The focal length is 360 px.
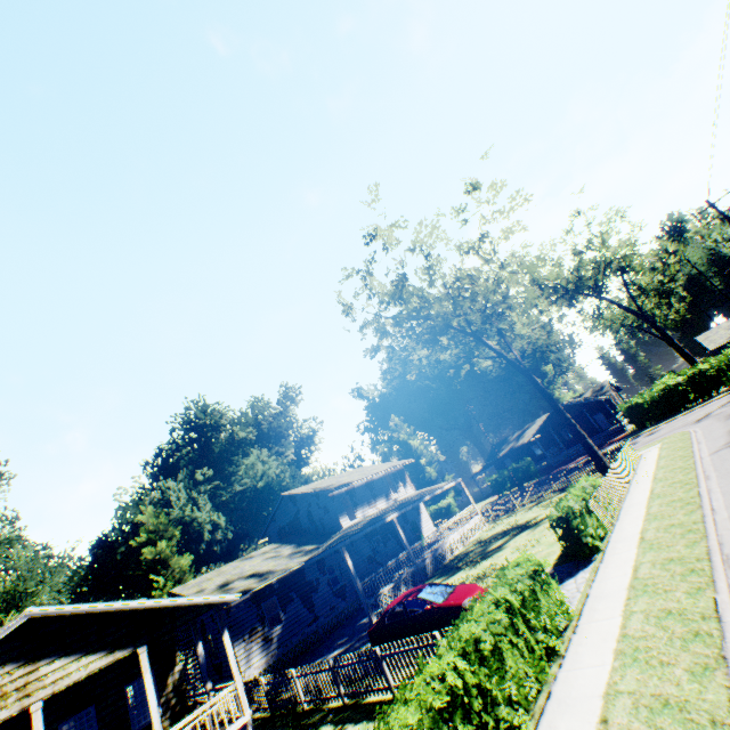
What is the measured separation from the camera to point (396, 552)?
1169 inches

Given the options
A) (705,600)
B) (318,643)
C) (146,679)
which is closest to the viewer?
(705,600)

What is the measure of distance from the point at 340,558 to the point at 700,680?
2346 centimetres

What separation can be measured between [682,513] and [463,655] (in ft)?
33.4

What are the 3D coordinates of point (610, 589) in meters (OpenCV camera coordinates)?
(6.64, 6.06, 9.87)

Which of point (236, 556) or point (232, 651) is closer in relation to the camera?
point (232, 651)

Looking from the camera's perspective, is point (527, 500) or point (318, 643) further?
point (527, 500)

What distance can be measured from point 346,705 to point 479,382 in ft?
218

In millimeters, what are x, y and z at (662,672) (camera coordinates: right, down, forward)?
(5088, 5264, 6250)

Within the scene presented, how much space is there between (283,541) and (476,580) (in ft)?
55.6

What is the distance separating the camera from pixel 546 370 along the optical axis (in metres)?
75.1

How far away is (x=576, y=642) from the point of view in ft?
27.4

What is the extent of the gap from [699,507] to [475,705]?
10751 millimetres

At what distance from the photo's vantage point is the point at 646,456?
23828mm

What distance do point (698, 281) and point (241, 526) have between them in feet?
293

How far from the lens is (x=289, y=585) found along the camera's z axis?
22859 mm

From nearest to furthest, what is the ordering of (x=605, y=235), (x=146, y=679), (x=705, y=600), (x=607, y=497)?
1. (x=705, y=600)
2. (x=146, y=679)
3. (x=607, y=497)
4. (x=605, y=235)

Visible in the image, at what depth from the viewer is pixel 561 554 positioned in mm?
14766

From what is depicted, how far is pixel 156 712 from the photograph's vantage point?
10.9 m

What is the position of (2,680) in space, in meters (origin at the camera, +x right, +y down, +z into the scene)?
(-9.44, 8.22, 9.52)

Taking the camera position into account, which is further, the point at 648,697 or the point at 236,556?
the point at 236,556

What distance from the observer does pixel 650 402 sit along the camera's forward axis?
1497 inches

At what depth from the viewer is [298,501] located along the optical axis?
1236 inches
